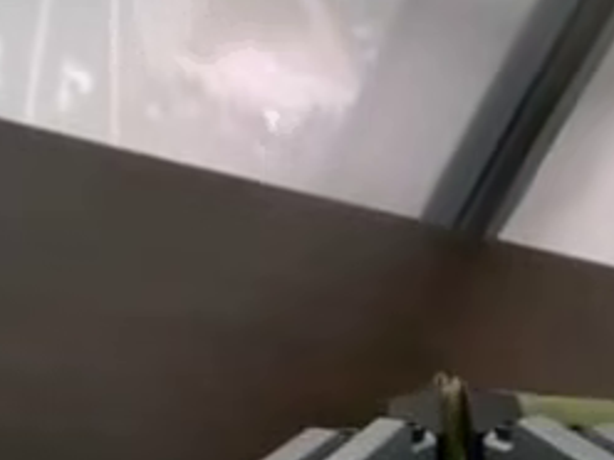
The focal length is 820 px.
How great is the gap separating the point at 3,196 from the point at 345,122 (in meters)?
0.343

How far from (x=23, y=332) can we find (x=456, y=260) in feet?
0.949

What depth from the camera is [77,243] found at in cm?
42.3

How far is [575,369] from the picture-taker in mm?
494

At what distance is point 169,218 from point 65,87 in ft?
0.733

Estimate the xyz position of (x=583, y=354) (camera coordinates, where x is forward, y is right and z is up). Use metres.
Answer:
(0.511, 0.179, -0.081)

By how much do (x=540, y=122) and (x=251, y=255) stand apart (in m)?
0.384

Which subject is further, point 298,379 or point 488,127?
point 488,127

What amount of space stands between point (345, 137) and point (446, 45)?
119 mm

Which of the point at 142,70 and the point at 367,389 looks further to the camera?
the point at 142,70

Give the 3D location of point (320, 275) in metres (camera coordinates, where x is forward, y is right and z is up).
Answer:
(0.477, 0.009, -0.026)

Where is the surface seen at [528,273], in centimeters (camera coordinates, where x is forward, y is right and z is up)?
(57.4, 16.1, -3.1)

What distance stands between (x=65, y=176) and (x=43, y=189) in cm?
1.8

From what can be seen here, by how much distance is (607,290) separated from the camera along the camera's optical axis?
1.968 feet

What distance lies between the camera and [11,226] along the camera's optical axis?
41.6cm

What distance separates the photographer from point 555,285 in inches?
22.49

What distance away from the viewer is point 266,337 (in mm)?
416

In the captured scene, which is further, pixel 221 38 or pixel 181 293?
pixel 221 38

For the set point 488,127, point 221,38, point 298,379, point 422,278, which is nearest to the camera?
point 298,379

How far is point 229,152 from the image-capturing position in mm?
701

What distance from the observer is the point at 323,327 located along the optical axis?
44.0 cm

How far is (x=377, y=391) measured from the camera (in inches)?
16.28

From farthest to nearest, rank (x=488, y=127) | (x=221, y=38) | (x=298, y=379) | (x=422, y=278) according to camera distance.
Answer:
(x=488, y=127) → (x=221, y=38) → (x=422, y=278) → (x=298, y=379)
